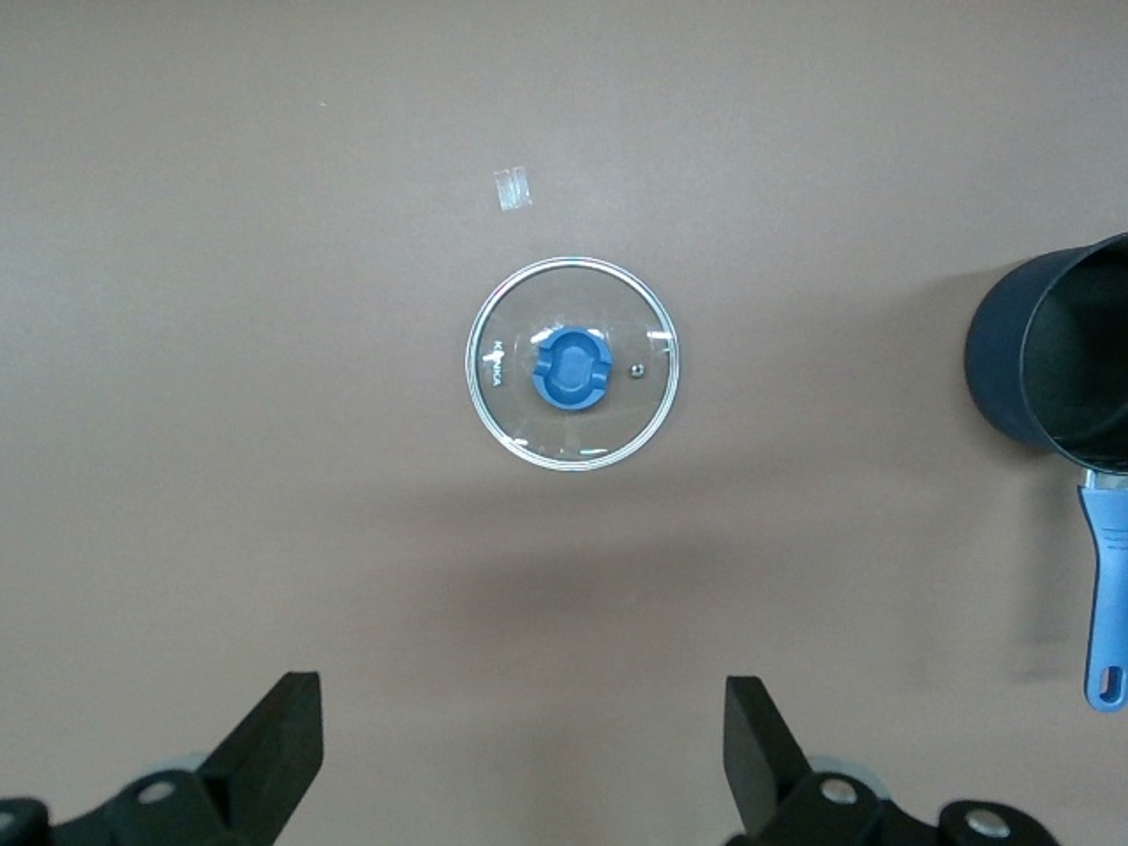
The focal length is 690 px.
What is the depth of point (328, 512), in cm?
57.6
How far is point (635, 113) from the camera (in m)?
0.526
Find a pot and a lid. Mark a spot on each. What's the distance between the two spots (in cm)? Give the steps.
Pot: at (1063, 348), depth: about 53.9 cm
Lid: at (573, 363), depth: about 51.0 cm
Offset in the image plane: about 39.1 cm
Depth offset = 53.9 - 51.0 = 2.9 cm
Distance = sqrt(offset in the image plane^2 + depth offset^2) = sqrt(39.1^2 + 2.9^2) = 39.2 cm
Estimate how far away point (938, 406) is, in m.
0.555
